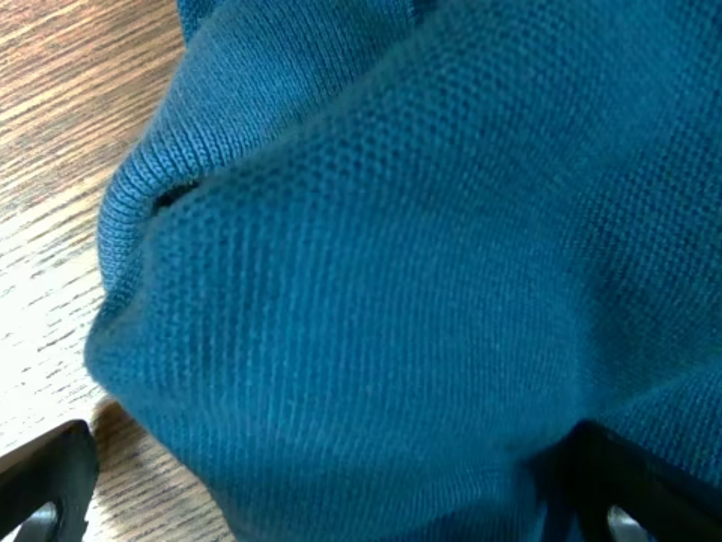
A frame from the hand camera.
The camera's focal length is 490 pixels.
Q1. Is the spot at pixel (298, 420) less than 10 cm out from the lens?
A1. yes

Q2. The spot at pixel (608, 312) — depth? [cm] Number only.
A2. 8.3

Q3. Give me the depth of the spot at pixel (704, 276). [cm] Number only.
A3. 7.9

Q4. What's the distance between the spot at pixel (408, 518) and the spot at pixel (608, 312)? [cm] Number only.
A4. 5.0

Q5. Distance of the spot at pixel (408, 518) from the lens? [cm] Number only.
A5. 8.9

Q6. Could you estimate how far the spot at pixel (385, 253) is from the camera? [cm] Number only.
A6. 7.0

